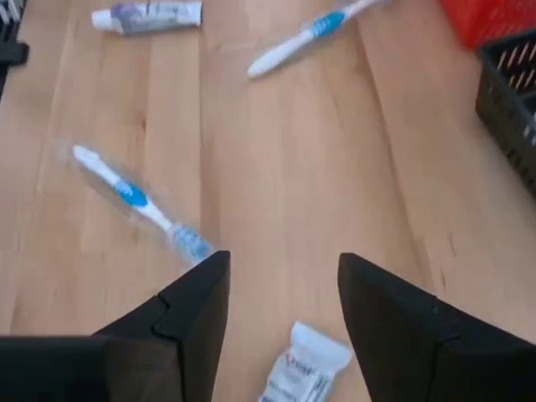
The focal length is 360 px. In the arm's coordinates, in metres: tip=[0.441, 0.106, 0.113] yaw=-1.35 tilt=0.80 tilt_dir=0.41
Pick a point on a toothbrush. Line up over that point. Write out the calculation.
Toothbrush: pixel (187, 240)
Spot straight below the gripper: (313, 316)
Offset right in the picture ~ -0.082 m
Offset up in the picture ~ 0.050 m
Picture right, in the arm's axes = (cos(yaw), sin(yaw)) = (cos(-1.35), sin(-1.35)) = (0.219, -0.976)
Picture up, in the arm's axes = (-sin(yaw), cos(yaw)) = (0.976, 0.219)
Move = offset right * picture right + offset up * picture up = -0.082 * (0.219, -0.976) + 0.050 * (0.976, 0.219) = (0.031, 0.091) m
Target = tip + move = (0.441, 0.106) + (0.031, 0.091) = (0.472, 0.197) m
Distance to move = sqrt(0.031**2 + 0.091**2) = 0.096 m
Already lined up (within 0.02 m)? 0.096 >= 0.02, so no
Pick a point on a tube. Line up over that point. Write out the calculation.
Tube: pixel (130, 18)
Spot straight below the gripper: (313, 316)
Offset right in the picture ~ -0.149 m
Offset up in the picture ~ 0.258 m
Picture right, in the arm's axes = (cos(yaw), sin(yaw)) = (cos(-1.35), sin(-1.35)) = (0.219, -0.976)
Picture up, in the arm's axes = (-sin(yaw), cos(yaw)) = (0.976, 0.219)
Move = offset right * picture right + offset up * picture up = -0.149 * (0.219, -0.976) + 0.258 * (0.976, 0.219) = (0.219, 0.202) m
Target = tip + move = (0.441, 0.106) + (0.219, 0.202) = (0.660, 0.308) m
Distance to move = sqrt(0.219**2 + 0.202**2) = 0.298 m
Already lined up (within 0.02 m)? 0.298 >= 0.02, so no
